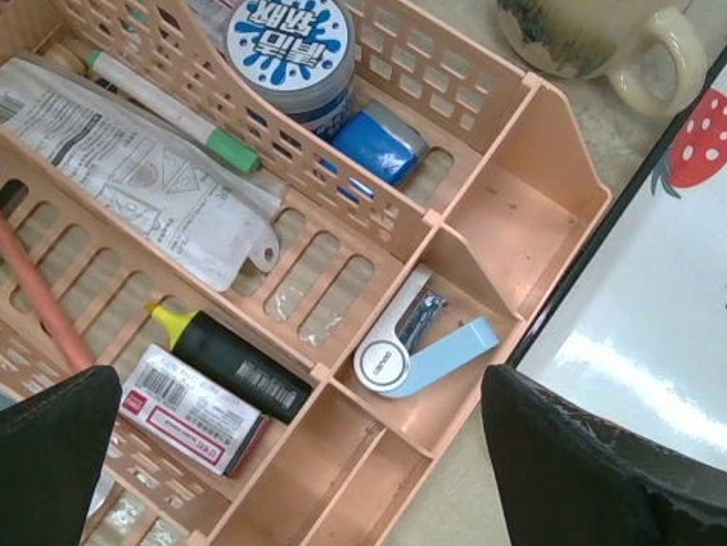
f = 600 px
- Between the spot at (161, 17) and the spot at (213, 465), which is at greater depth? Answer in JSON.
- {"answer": "spot at (213, 465)"}
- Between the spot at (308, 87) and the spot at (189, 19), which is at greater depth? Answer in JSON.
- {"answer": "spot at (308, 87)"}
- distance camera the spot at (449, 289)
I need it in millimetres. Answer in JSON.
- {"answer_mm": 310}
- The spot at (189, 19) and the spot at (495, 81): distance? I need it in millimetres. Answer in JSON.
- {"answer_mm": 143}
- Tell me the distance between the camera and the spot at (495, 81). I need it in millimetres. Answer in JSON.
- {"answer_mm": 287}
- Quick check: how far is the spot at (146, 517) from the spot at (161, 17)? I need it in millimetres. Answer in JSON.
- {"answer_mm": 244}
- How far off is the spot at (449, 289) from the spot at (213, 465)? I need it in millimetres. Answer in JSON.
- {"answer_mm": 149}
